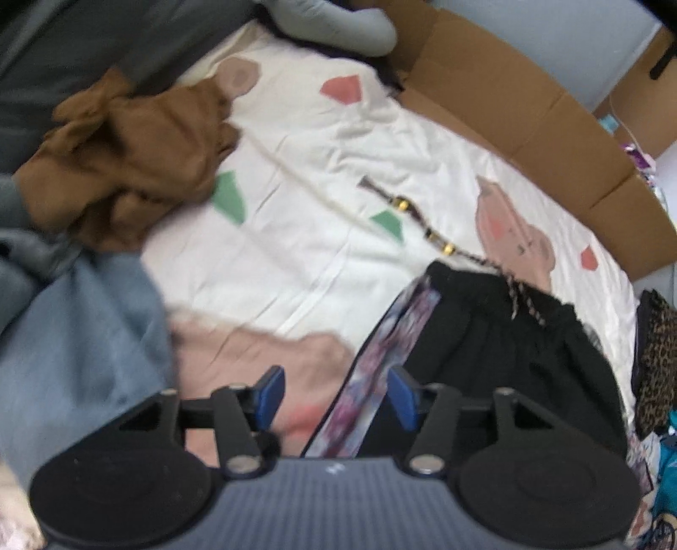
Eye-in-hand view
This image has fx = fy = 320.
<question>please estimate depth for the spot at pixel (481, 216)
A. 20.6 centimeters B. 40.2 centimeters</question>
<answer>B</answer>
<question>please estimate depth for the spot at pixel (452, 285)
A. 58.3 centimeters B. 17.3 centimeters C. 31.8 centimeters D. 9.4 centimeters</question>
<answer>C</answer>
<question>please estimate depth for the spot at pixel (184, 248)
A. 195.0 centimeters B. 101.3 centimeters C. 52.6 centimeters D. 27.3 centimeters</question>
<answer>D</answer>
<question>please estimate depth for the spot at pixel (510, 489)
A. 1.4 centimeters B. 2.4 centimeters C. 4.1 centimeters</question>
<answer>C</answer>
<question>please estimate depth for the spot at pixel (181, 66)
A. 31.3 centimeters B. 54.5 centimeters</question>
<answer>A</answer>
